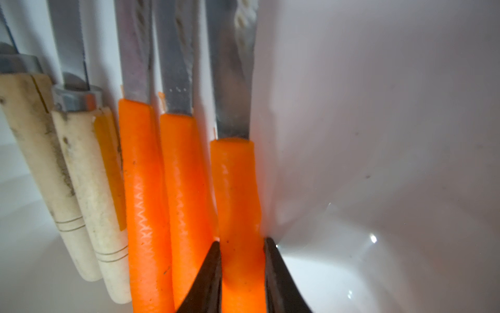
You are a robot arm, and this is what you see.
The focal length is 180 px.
**Tell me the end-effector-frame translation to the orange-handled sickle at (231, 151). A rough figure will do.**
Left: 1 centimetre, up: 6 centimetres, forward: 0 centimetres.

**Starting from the current fingertip position, how should the arm move in the gripper frame to reach the grey-bladed small sickle at (132, 10)? A rough figure will do.**
Left: 4 centimetres, up: 10 centimetres, forward: 2 centimetres.

